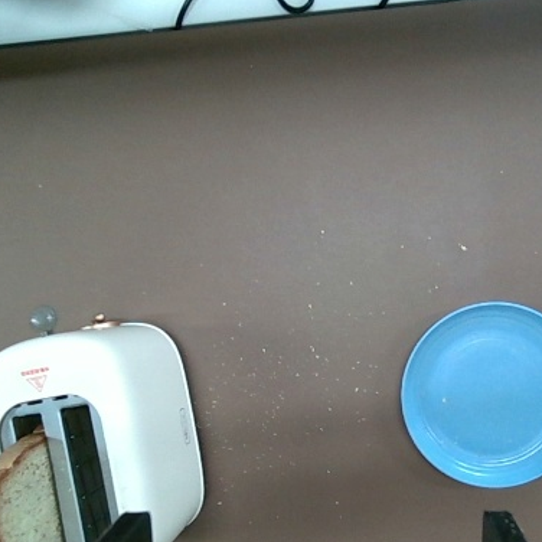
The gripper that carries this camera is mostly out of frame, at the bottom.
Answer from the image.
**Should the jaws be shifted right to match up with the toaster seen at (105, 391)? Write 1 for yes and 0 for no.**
0

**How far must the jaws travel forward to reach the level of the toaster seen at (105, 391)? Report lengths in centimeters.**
The remaining forward travel before the fingers are even with the toaster seen at (105, 391) is 29.3cm.

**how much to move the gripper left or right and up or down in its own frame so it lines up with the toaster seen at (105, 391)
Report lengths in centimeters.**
To center the toaster seen at (105, 391) on the tool axis, the gripper moves 19.6cm to the left and 2.9cm down.

